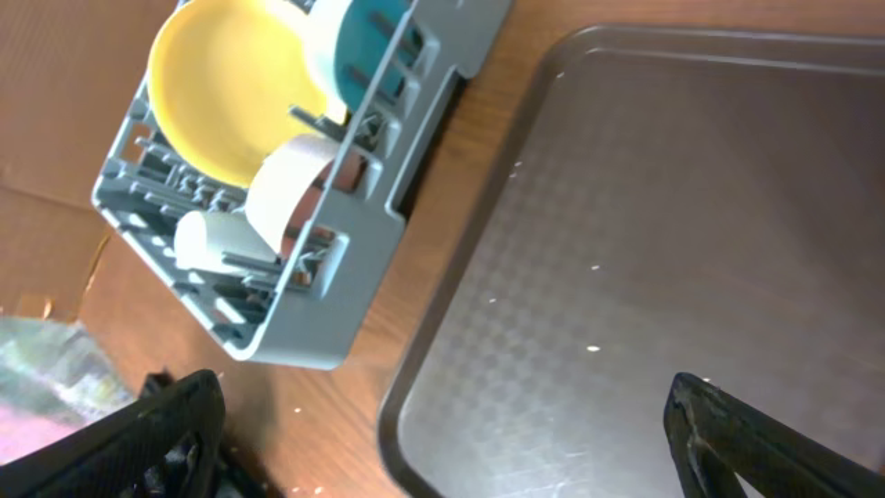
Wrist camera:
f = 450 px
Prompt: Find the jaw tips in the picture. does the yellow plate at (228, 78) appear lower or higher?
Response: higher

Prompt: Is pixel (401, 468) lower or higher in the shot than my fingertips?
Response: lower

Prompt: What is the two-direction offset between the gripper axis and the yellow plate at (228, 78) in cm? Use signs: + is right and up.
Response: [-21, 4]

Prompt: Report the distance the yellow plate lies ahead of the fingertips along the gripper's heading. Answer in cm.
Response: 39

